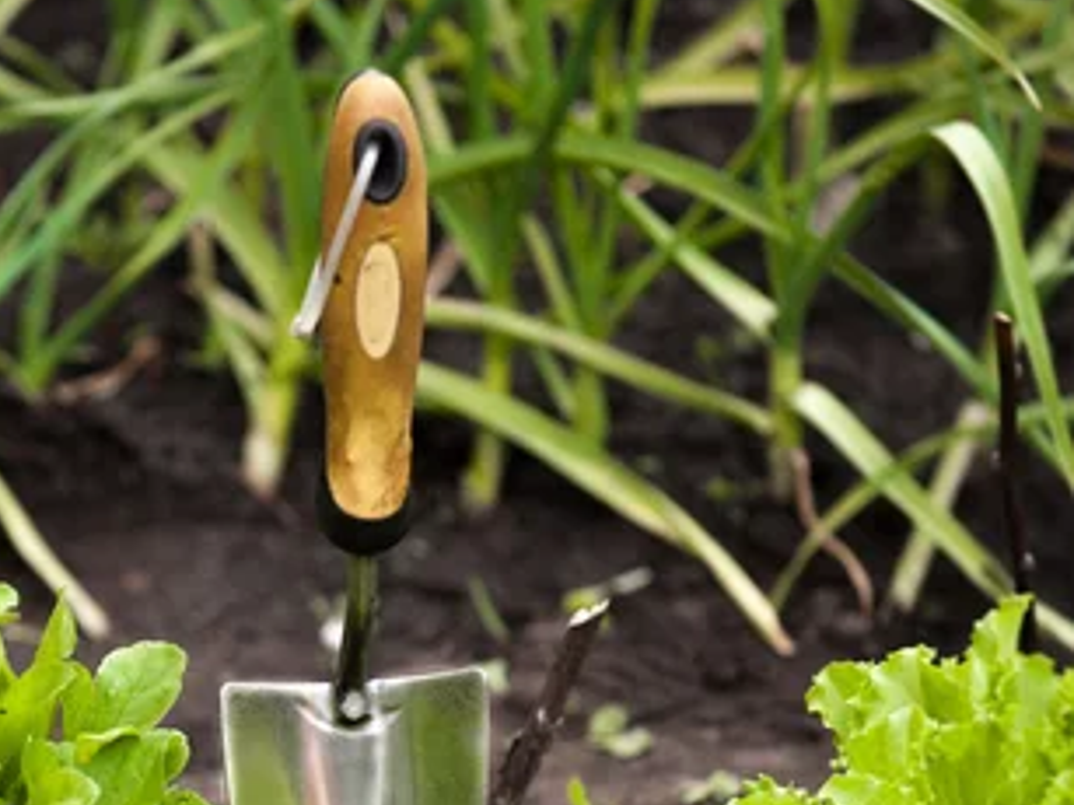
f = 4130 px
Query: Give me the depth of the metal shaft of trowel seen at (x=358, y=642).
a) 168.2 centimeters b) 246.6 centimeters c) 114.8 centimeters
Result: c
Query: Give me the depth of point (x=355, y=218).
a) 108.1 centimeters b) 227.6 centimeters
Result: a
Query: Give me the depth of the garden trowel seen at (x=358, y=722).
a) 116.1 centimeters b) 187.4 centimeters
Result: a
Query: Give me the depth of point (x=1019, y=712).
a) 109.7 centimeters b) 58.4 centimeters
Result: a
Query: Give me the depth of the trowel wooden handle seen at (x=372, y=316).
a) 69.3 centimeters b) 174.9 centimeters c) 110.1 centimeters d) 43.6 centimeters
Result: c
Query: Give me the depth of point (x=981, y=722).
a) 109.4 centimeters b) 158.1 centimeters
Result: a
